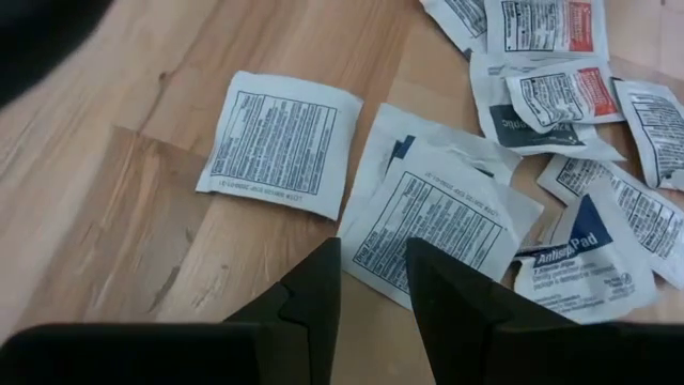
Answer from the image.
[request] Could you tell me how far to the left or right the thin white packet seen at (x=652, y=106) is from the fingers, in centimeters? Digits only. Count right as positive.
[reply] +12.2
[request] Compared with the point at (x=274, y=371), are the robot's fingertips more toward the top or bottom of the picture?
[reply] top
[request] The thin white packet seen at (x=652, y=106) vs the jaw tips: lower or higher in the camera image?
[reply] higher
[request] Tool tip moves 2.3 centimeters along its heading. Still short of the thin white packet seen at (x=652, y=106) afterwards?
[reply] yes
